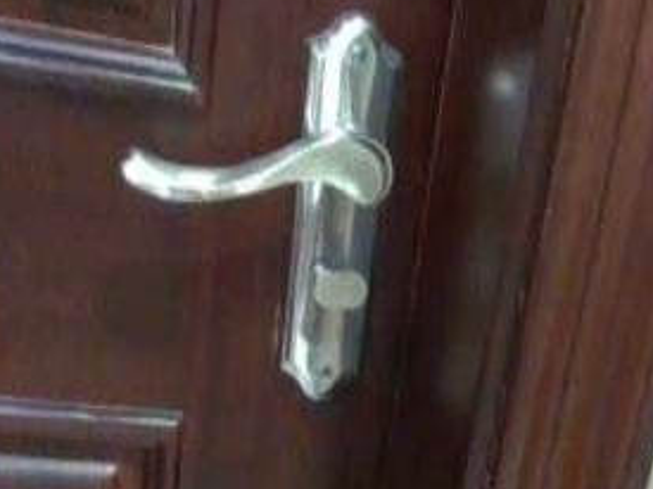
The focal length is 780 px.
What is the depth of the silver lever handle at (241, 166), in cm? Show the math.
True span ≈ 12.8 cm
Endpoints: (122, 165), (390, 168)
Span in pixels = sqrt((390 - 122)^2 + (168 - 165)^2) = 268 px
Depth = focal length * true span / span in pixels = 780 * 12.8 / 268 = 37.3 cm
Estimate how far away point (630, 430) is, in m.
0.341
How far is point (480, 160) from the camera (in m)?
0.374
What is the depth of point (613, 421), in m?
0.339
